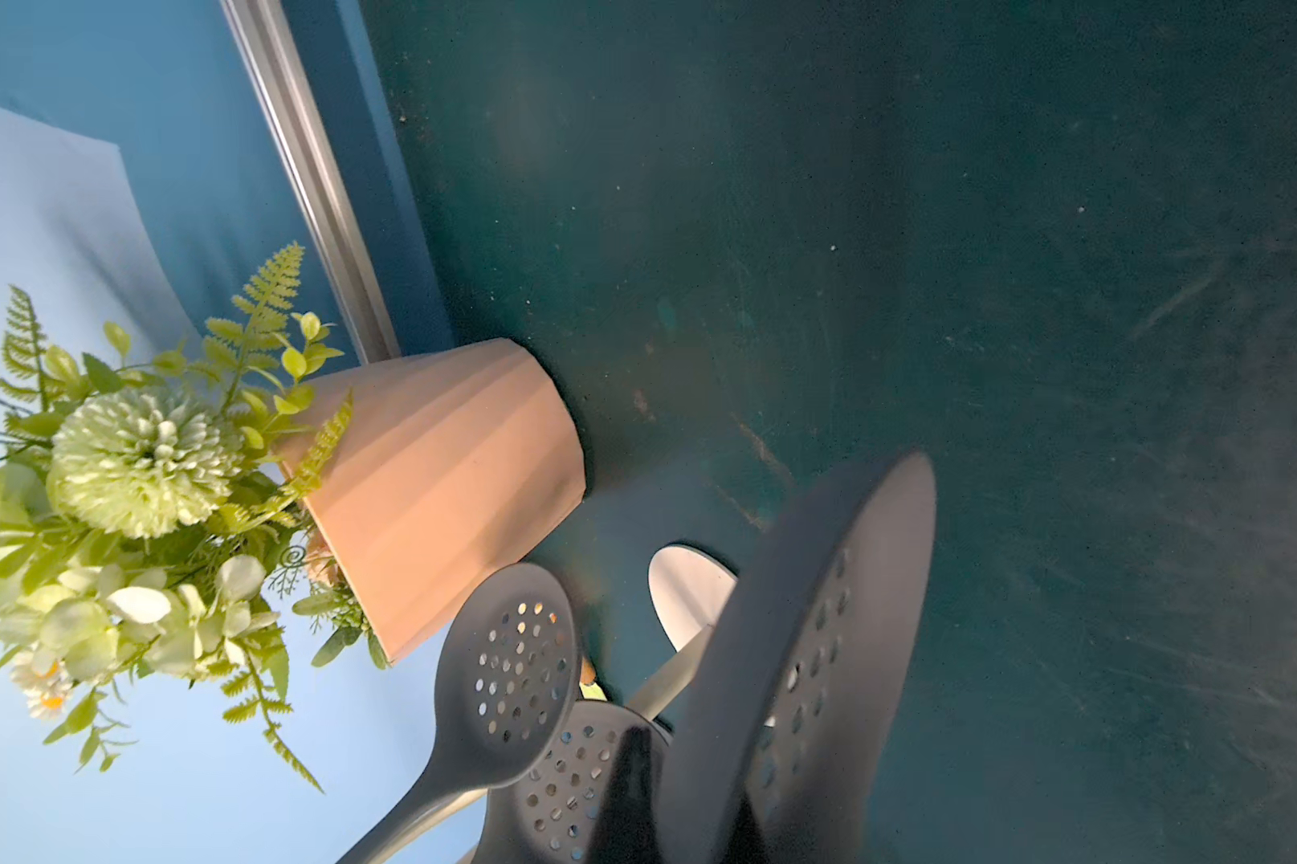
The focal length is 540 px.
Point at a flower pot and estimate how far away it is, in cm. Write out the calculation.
Position in the image: (454, 476)
Endpoints: (324, 535), (565, 407)
Size in the image = sqrt((565 - 324)^2 + (535 - 407)^2) = 273 px
Physical size: about 18.0 cm
Distance = focal length * physical size / size in the image = 540 * 18.0 / 273 = 35.6 cm
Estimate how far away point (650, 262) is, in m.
0.286
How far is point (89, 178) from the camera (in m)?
0.354
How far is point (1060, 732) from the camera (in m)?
0.221
